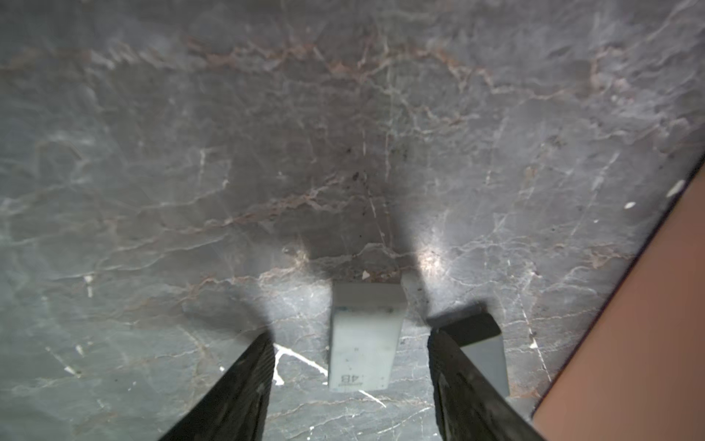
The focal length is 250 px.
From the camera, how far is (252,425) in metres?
0.080

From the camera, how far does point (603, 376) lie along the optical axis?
102 millimetres

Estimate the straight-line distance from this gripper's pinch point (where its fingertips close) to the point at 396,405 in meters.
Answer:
0.054

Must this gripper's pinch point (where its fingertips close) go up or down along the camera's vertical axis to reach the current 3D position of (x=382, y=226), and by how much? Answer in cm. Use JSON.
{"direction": "up", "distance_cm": 4.6}

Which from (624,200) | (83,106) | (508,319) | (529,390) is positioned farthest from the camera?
(529,390)

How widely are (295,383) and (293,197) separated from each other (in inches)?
3.26

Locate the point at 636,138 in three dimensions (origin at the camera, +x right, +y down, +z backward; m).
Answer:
(0.087, -0.020, -0.075)

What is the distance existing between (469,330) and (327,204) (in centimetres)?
7.5

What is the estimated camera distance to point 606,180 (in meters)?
0.080

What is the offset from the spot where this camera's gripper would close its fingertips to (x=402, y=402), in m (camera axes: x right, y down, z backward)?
(0.025, 0.039, -0.027)

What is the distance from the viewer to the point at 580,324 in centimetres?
11.1

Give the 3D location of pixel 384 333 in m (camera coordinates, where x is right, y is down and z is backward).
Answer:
(0.011, 0.040, -0.085)

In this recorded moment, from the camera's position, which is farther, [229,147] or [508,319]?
[508,319]

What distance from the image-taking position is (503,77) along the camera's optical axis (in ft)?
0.207

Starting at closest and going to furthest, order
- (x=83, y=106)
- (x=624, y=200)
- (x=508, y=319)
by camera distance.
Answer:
(x=83, y=106) → (x=624, y=200) → (x=508, y=319)

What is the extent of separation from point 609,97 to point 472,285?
0.066 m

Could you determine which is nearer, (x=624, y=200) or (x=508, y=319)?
(x=624, y=200)

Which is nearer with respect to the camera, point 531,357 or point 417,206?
point 417,206

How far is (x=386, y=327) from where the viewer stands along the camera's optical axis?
0.084 m

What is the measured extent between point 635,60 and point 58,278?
173 millimetres

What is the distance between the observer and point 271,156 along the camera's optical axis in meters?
0.065

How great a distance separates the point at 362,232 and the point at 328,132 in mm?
30

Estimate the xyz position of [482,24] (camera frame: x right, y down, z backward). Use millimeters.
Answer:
(30, -41, -57)

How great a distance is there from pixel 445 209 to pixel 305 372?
85 mm

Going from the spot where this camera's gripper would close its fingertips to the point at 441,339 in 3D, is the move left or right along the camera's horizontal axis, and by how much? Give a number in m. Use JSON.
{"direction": "right", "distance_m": 0.032}

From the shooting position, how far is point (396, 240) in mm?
81

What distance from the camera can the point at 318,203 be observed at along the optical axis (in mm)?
72
